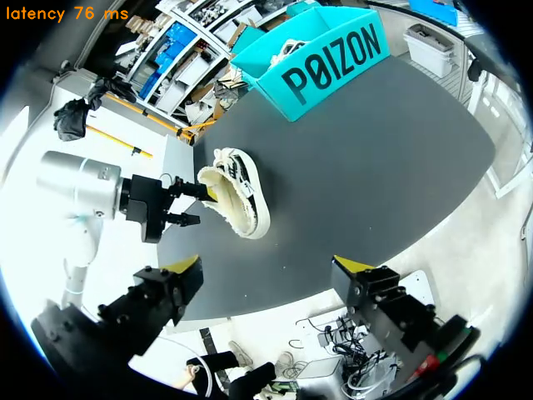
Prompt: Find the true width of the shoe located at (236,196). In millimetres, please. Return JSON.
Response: {"estimate_mm": 132}

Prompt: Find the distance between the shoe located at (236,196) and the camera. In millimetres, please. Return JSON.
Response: {"estimate_mm": 371}

